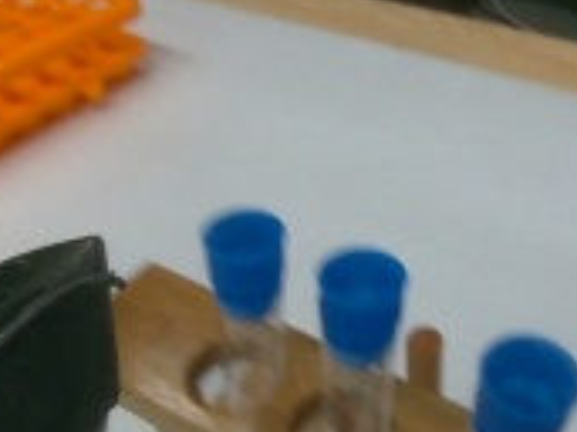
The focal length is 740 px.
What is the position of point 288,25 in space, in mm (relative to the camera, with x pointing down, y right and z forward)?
(-129, 2, 503)

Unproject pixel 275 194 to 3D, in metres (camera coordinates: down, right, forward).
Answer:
(-0.011, -0.005, 0.361)

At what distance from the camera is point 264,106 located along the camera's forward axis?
1.400 ft

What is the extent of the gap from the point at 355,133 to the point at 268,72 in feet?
0.296

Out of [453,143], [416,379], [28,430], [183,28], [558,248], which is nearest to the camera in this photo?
[28,430]

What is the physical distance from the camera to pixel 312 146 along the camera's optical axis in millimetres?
389

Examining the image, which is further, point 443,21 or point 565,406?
point 443,21

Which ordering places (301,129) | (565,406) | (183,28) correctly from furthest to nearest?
1. (183,28)
2. (301,129)
3. (565,406)

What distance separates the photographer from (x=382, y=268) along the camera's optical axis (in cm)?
13.5

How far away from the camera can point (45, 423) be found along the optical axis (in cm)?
7.5

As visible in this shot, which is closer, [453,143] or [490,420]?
[490,420]

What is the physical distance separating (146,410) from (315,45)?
1.132 feet

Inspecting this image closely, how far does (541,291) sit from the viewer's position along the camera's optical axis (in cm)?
28.9

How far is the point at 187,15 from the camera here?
1.744ft

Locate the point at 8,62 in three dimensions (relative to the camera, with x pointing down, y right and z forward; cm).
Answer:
(-7.8, -14.0, 39.7)

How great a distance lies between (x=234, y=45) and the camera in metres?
0.488

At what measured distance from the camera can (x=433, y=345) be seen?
18.6 centimetres

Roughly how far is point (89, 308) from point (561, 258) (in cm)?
25.9

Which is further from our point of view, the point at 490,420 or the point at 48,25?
the point at 48,25

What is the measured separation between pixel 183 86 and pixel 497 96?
7.36 inches

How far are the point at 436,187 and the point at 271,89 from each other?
0.135 m

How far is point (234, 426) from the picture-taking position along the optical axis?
0.523 feet

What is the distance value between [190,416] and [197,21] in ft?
1.325
